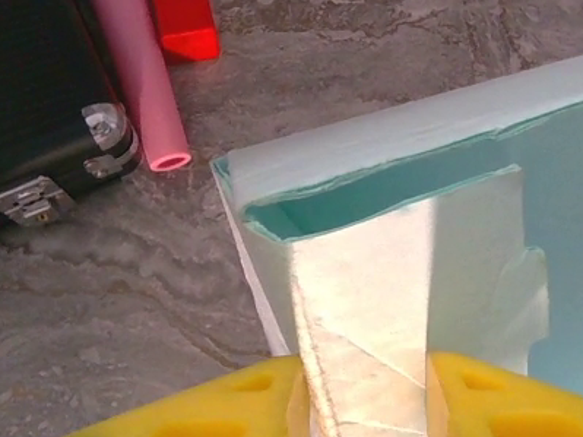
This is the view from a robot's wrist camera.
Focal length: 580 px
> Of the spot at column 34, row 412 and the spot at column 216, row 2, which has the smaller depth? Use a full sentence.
Checking the spot at column 34, row 412 against the spot at column 216, row 2, the one with less depth is the spot at column 34, row 412.
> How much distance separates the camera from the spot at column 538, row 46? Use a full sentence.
The spot at column 538, row 46 lies at roughly 350 millimetres from the camera.
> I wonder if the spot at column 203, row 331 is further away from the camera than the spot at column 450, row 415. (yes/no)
yes
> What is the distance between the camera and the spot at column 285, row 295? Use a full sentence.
The spot at column 285, row 295 appears at a camera distance of 84 millimetres.
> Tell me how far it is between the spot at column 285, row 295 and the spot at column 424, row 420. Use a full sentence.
The 3D distance between the spot at column 285, row 295 and the spot at column 424, row 420 comes to 36 millimetres.
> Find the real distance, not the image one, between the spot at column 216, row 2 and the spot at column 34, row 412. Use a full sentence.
In the real scene, the spot at column 216, row 2 and the spot at column 34, row 412 are separated by 244 millimetres, point to point.
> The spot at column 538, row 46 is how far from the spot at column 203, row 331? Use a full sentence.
The spot at column 203, row 331 and the spot at column 538, row 46 are 268 millimetres apart.
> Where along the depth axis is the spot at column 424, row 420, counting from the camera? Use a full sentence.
The image puts the spot at column 424, row 420 at a depth of 98 millimetres.
